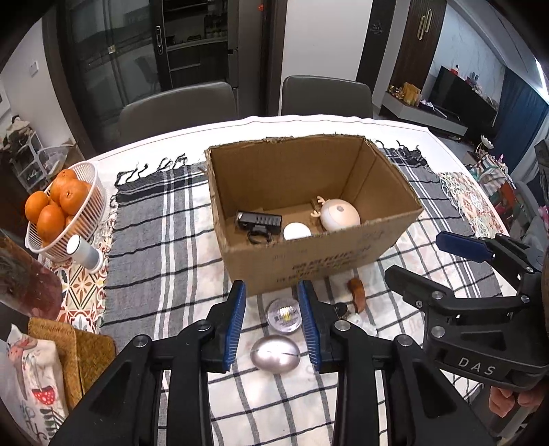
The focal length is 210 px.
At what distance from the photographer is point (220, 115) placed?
1.768ft

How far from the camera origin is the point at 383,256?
33.7 cm

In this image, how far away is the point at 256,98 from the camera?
4.702 feet

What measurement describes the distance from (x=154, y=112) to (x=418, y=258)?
767mm

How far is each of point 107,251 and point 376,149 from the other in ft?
1.592

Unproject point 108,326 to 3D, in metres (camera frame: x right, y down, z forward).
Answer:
(-0.265, 0.151, 0.240)

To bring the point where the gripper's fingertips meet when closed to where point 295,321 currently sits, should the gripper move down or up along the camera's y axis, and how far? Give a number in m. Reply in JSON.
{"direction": "down", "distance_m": 0.082}

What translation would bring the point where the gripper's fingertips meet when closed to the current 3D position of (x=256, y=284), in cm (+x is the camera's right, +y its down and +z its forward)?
(-1.9, 2.6, 11.3)

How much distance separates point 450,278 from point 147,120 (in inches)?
34.53

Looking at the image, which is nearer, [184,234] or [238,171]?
[238,171]

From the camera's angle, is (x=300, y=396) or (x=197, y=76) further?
(x=197, y=76)

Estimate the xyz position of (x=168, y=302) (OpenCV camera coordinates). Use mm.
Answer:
(-155, 103, 277)

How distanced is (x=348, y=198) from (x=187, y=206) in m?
0.299

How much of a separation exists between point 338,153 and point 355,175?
0.059 meters

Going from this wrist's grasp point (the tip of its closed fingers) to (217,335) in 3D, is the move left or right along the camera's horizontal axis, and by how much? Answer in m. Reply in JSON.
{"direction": "left", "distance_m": 0.020}

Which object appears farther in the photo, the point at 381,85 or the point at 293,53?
the point at 381,85

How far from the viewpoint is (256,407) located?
20.7 centimetres

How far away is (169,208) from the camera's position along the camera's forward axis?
0.366m

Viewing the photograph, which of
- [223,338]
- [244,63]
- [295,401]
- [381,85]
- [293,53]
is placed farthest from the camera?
[381,85]

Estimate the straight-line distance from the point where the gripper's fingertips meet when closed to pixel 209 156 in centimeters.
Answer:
17.0

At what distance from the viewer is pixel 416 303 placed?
9.5 centimetres

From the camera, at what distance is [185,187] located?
0.398 metres

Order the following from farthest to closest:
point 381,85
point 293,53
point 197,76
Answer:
point 197,76 → point 381,85 → point 293,53

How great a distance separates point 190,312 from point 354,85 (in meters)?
0.853

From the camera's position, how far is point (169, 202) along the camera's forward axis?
37.5 cm

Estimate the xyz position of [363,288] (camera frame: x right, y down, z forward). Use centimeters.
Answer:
(14.6, 8.7, 30.5)

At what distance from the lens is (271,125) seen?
542 mm
